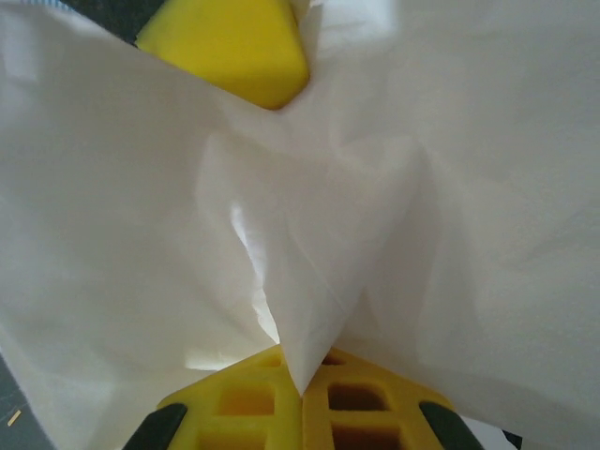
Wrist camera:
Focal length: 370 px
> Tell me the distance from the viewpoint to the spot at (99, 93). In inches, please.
4.0 inches.
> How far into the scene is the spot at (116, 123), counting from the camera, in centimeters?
10.1 centimeters.
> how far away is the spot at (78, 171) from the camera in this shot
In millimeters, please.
100 millimeters.
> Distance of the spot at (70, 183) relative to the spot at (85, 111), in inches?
0.8 inches.
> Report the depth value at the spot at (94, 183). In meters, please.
0.099 meters.
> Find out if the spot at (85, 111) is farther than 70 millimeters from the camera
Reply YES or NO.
YES.
